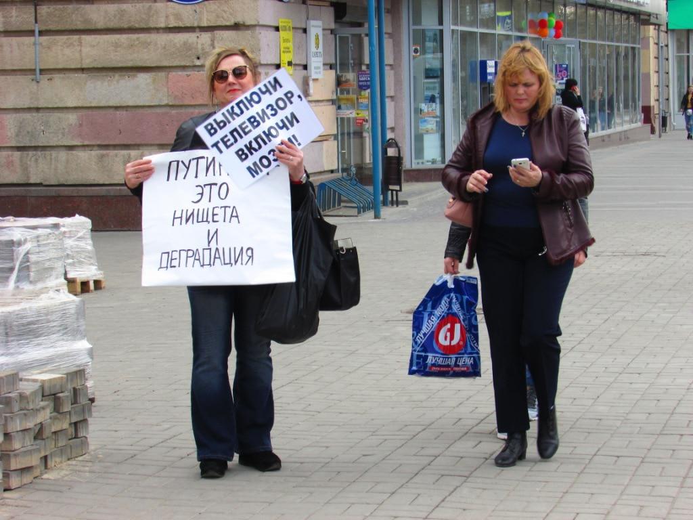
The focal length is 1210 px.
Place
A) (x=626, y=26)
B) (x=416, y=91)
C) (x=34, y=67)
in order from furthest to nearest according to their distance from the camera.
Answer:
1. (x=626, y=26)
2. (x=416, y=91)
3. (x=34, y=67)

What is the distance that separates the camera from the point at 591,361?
7.41 meters

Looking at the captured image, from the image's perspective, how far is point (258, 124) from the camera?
5.10 meters

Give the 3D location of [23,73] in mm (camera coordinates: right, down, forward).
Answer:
(-4254, -2454, 15898)

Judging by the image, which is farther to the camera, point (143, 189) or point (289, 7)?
point (289, 7)

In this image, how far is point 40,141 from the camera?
1598 cm

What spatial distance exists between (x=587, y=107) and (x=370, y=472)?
3027 centimetres

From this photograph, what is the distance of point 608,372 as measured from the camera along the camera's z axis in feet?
23.2

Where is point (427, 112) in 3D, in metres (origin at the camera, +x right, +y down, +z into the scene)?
(1.55, -2.84, 23.20)

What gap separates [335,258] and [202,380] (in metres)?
0.76

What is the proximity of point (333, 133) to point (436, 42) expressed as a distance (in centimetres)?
566

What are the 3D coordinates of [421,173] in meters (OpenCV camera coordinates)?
(1.44, -1.66, 23.25)

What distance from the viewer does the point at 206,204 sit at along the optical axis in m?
5.18

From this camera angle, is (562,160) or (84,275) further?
(84,275)

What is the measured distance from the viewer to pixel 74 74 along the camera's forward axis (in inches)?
620

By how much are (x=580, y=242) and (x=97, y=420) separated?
109 inches

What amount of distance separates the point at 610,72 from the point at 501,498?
113 feet

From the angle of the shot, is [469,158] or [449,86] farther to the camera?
[449,86]

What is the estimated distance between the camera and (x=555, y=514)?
4.54m

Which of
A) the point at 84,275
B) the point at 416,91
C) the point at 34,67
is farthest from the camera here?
the point at 416,91

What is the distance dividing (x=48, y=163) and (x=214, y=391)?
11514 mm

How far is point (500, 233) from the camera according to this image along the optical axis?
5.20m

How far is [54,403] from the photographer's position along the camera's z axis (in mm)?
5348
